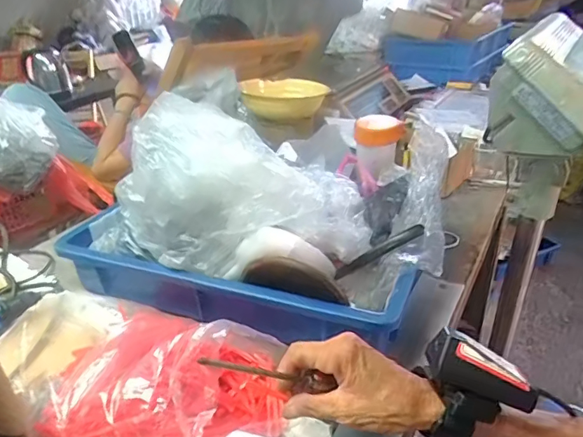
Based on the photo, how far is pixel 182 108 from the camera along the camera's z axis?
491mm

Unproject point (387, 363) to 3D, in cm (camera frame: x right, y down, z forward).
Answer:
(7.0, 10.6, 34.9)

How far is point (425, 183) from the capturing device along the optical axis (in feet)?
1.928

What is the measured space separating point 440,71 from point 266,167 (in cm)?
108.8

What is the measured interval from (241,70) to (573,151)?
0.919m

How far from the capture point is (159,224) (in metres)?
0.514

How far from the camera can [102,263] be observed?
54.9 centimetres

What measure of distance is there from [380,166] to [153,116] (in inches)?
16.11

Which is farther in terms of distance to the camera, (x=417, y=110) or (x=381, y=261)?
(x=417, y=110)

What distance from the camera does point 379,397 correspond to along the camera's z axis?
0.333 meters

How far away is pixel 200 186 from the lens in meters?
0.465

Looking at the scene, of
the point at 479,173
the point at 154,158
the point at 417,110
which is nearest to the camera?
the point at 154,158

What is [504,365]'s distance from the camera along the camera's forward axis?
0.324 m

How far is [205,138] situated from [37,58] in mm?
1756

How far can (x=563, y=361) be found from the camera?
1298 millimetres

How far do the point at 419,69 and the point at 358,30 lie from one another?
0.220 m

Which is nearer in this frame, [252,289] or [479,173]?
[252,289]

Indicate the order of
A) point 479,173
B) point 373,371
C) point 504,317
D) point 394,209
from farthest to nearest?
point 479,173
point 504,317
point 394,209
point 373,371

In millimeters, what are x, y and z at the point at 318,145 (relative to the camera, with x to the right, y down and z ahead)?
(44, -121, 782)

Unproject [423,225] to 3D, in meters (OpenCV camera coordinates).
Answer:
(0.149, 0.008, 0.538)

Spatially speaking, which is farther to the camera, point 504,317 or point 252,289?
point 504,317

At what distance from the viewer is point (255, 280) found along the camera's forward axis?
477mm

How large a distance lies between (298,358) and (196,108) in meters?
0.282
